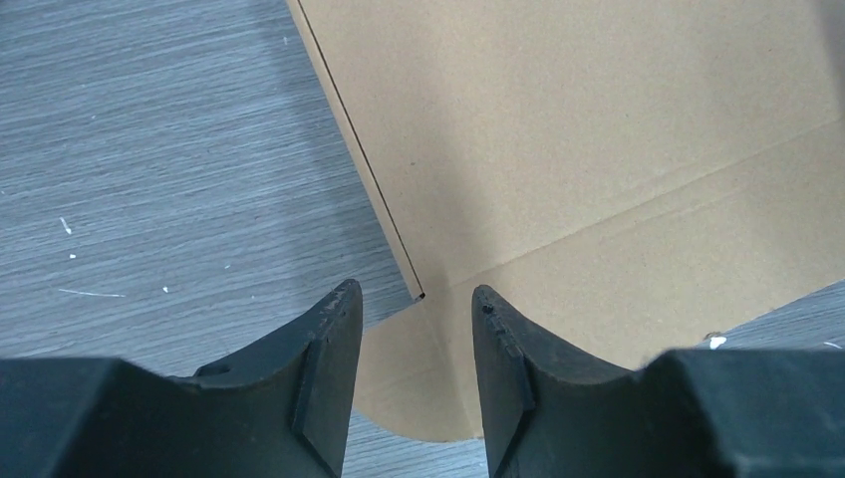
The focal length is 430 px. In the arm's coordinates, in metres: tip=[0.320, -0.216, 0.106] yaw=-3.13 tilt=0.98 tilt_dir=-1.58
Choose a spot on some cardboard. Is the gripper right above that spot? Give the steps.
Cardboard: at (597, 141)
Spot straight below the gripper: (414, 292)
Gap right in the picture ~ 0.074 m
Gap up in the picture ~ 0.061 m
Picture right, in the arm's axes = (cos(yaw), sin(yaw)) = (cos(-3.13), sin(-3.13)) = (-1.000, -0.012)
Picture up, in the arm's axes = (-sin(yaw), cos(yaw)) = (0.012, -1.000)
Move = gap right * picture right + gap up * picture up = 0.074 * (-1.000, -0.012) + 0.061 * (0.012, -1.000) = (-0.073, -0.062) m
Target = tip + move = (0.320, -0.216) + (-0.073, -0.062) = (0.247, -0.278) m
Length of the move = sqrt((-0.073)**2 + (-0.062)**2) = 0.096 m
Lined up (within 0.02 m)? 0.096 >= 0.02, so no
